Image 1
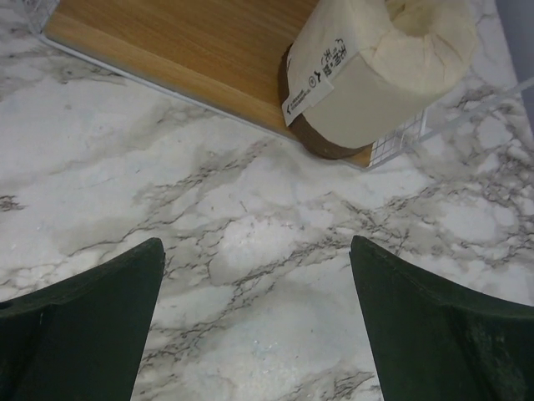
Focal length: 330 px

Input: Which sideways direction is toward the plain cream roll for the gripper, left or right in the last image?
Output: right
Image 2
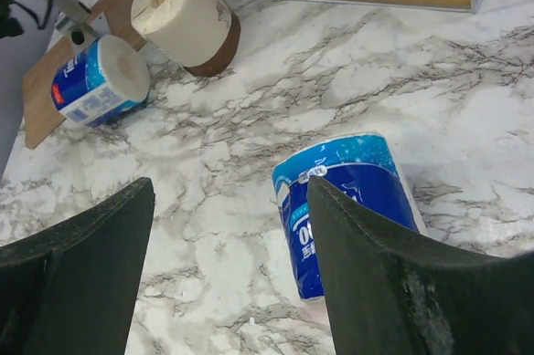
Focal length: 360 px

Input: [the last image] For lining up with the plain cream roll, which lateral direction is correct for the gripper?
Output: left
